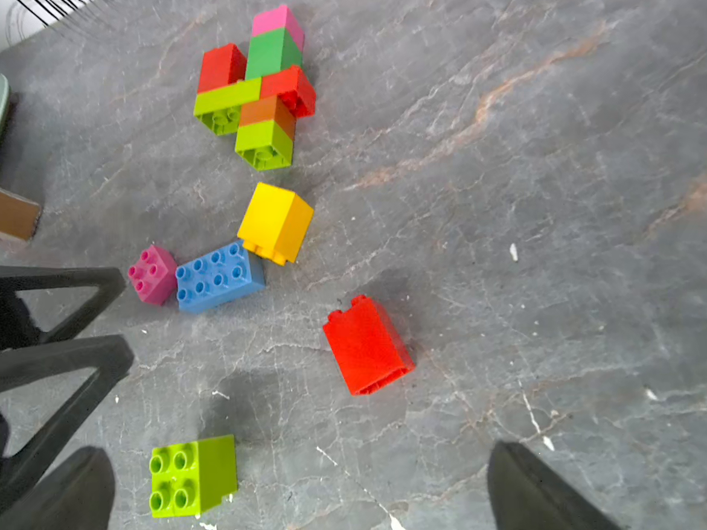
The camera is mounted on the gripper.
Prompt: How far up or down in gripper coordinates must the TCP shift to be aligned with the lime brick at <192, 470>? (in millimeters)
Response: It's 110 millimeters down.

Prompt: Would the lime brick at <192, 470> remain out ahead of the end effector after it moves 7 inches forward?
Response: Nope.

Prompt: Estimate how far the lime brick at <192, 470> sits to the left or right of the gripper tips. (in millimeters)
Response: My estimate is 57 millimeters left.

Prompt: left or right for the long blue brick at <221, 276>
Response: I'd say left.

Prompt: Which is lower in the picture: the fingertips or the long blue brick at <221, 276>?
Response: In the picture, the fingertips appear lower than the long blue brick at <221, 276>.

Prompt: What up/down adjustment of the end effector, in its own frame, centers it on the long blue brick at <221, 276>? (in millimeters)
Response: Go 66 millimeters down.

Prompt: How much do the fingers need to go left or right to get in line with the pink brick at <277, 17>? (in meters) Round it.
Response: 0.02 meters left, roughly.

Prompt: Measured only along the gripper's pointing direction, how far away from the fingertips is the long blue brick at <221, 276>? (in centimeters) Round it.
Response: Estimated 18 centimeters.

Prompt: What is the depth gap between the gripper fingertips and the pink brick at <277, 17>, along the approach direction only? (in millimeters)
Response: 295 millimeters along the approach axis.

